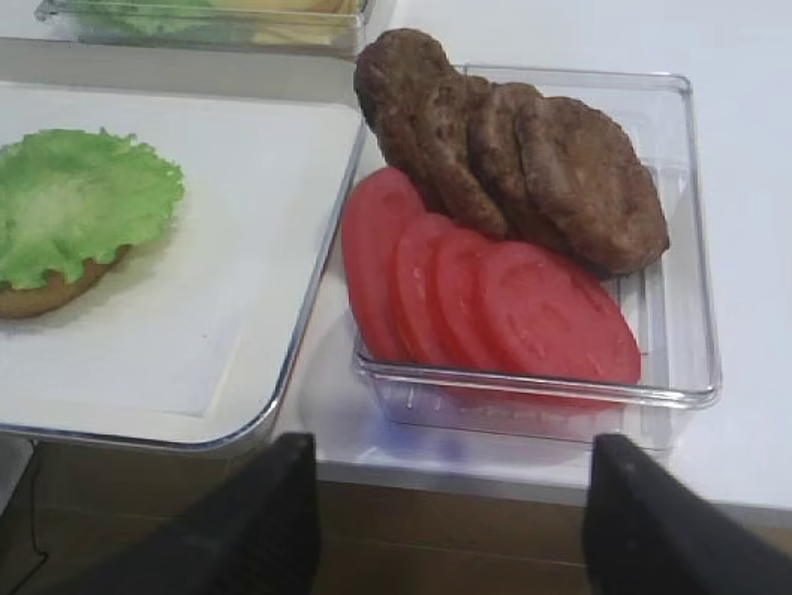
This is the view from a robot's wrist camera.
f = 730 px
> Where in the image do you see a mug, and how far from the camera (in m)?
I don't see a mug.
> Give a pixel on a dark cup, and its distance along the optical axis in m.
I don't see the dark cup anywhere in the frame.
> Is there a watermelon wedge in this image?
No
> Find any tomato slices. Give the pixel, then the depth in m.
(487, 293), 0.281 m
